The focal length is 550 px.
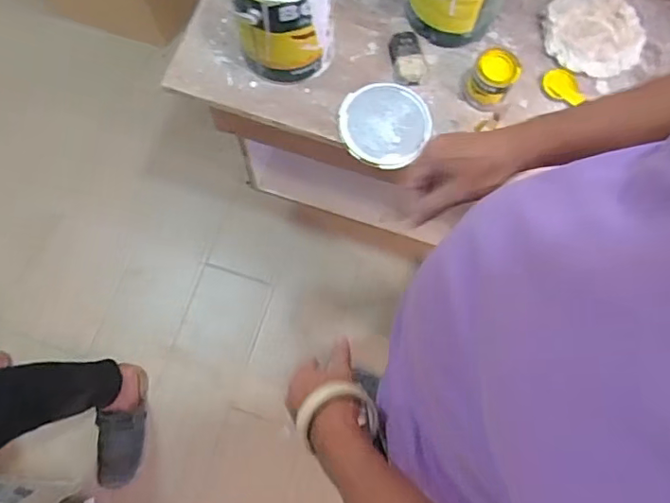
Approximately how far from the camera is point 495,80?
92.6 centimetres

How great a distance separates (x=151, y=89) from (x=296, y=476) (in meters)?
1.20

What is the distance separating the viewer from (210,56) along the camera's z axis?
98.9 centimetres

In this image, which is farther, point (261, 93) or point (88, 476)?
point (88, 476)

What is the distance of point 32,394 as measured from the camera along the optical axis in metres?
0.90

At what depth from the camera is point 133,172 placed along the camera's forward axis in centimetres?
157.2

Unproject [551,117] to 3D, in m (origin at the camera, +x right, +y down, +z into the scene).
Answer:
(0.210, -0.130, 0.534)

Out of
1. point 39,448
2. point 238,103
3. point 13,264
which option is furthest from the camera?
point 13,264

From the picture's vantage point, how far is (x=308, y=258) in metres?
1.59

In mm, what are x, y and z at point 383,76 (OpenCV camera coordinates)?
(91, -327, 1026)

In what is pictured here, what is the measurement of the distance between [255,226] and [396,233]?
0.41 m

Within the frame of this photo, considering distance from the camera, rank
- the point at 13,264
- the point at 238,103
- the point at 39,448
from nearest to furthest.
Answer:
1. the point at 238,103
2. the point at 39,448
3. the point at 13,264

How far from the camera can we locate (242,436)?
1453 mm

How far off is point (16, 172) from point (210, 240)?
56.5 centimetres

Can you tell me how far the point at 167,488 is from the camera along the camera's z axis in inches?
53.72

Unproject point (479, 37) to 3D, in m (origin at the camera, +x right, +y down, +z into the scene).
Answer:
(0.263, -0.391, 1.003)

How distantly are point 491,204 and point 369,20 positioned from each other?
71.7 cm

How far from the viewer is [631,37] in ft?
3.38

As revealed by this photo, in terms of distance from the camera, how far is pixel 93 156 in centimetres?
157.0

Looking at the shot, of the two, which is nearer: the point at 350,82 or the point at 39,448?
the point at 350,82

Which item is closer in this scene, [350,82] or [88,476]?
[350,82]

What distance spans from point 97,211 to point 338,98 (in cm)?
91.9

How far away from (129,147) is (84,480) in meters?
0.91
